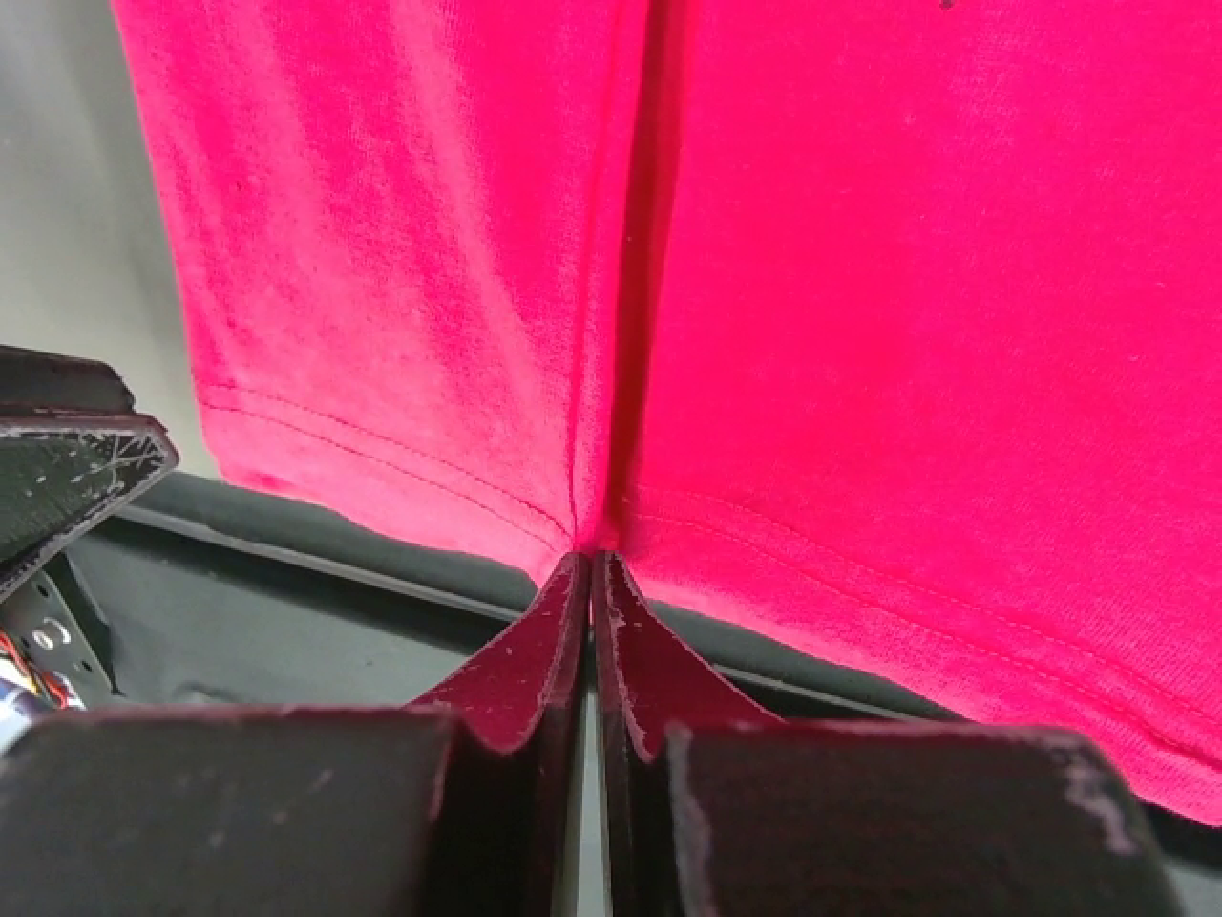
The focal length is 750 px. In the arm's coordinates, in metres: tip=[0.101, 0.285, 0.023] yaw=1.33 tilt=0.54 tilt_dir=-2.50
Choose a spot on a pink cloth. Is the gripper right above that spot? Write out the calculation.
Pink cloth: pixel (816, 306)
Where the gripper would land: (601, 553)
Gap right in the image ≈ 0.033 m
Gap up in the image ≈ 0.057 m
Image right, in the arm's axes = (cos(yaw), sin(yaw)) = (cos(1.33), sin(1.33)) = (0.238, 0.971)
Image up, in the arm's axes = (-sin(yaw), cos(yaw)) = (-0.971, 0.238)
Move = gap right × image right + gap up × image up = 0.033 × (0.238, 0.971) + 0.057 × (-0.971, 0.238) = (-0.047, 0.046) m
Goal = tip + move = (0.101, 0.285) + (-0.047, 0.046) = (0.054, 0.331) m
Length of the move = √((-0.047)² + 0.046²) = 0.066 m
Lined up (within 0.02 m)? 0.066 ≥ 0.02, so no
